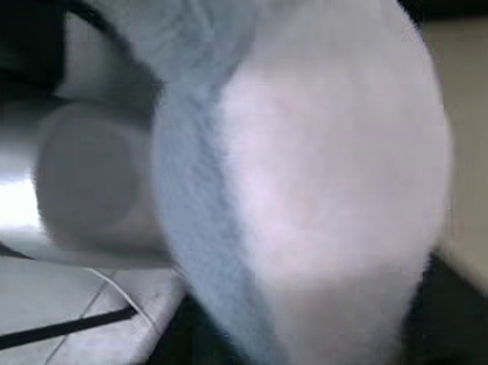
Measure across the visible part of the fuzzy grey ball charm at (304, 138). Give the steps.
Physical span ≈ 3.9 cm
Edge pixels: (153, 192), (440, 90)
Span in the image = sqrt((440 - 153)^2 + (192 - 90)^2) = 305 px
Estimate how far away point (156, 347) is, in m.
0.07
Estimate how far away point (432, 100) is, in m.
0.07
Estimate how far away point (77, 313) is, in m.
0.93
